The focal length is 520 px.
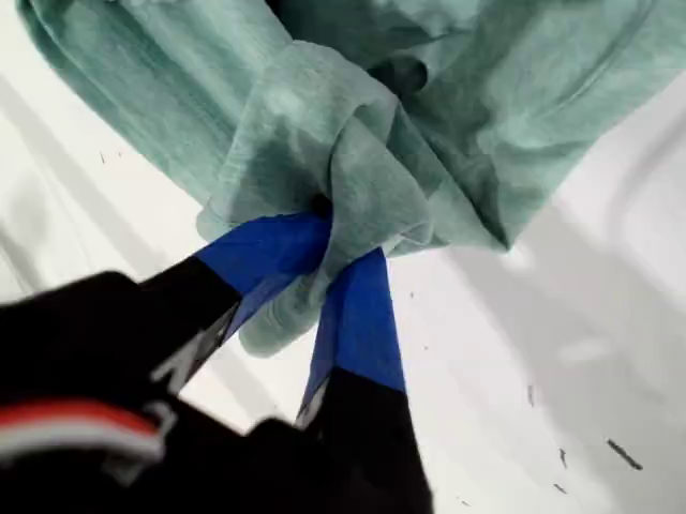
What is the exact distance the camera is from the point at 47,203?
38.8cm

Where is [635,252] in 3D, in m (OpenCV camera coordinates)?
(0.101, -0.002, 0.181)

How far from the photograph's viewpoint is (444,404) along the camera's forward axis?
25.0cm

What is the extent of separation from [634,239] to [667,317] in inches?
1.24

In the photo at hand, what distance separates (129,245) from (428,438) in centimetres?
22.9

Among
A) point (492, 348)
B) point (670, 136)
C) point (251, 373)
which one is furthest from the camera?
point (251, 373)

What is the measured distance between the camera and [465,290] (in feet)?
0.718

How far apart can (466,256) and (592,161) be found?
0.190 ft

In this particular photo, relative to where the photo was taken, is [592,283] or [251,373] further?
[251,373]

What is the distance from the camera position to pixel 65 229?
388 mm

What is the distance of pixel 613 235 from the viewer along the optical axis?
7.18 inches

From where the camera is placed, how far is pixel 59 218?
0.387 meters

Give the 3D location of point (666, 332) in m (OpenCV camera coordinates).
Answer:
(0.116, 0.027, 0.188)

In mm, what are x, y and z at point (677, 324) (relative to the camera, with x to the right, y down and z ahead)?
(118, 24, 185)

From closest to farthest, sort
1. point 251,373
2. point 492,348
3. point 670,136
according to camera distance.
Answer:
1. point 670,136
2. point 492,348
3. point 251,373

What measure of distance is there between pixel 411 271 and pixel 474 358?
48mm

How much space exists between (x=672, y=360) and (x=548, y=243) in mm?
61

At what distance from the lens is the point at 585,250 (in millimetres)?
189

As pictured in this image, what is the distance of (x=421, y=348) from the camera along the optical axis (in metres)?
0.242

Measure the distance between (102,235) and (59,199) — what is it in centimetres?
4.6

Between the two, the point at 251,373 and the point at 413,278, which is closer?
the point at 413,278

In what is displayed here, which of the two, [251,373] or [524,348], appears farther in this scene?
[251,373]

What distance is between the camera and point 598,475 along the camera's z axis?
0.227 meters
